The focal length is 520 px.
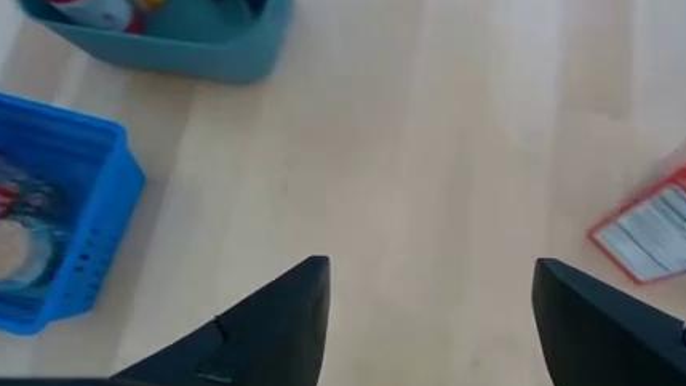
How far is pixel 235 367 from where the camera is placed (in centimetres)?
6.3

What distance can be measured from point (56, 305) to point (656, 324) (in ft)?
0.893

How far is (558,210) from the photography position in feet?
0.983

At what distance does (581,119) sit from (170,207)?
263 mm

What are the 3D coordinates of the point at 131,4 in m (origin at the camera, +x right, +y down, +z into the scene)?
(-0.142, -0.127, 0.358)

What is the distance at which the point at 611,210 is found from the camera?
0.296m

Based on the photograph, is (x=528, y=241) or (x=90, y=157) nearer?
(x=528, y=241)

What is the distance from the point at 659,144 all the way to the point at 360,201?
0.616ft

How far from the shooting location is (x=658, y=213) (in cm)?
21.7

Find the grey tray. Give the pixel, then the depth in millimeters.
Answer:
(210, 31), 362 millimeters

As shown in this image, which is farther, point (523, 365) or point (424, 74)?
point (424, 74)

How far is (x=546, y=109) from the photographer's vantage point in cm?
31.9

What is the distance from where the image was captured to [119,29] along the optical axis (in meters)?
0.341

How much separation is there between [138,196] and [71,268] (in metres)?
0.073

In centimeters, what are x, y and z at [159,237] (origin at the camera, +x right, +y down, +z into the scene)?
(-11.1, 2.7, 32.4)

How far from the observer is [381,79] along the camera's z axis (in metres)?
0.338

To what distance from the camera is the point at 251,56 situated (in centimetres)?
31.2

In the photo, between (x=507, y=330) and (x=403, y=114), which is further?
(x=403, y=114)
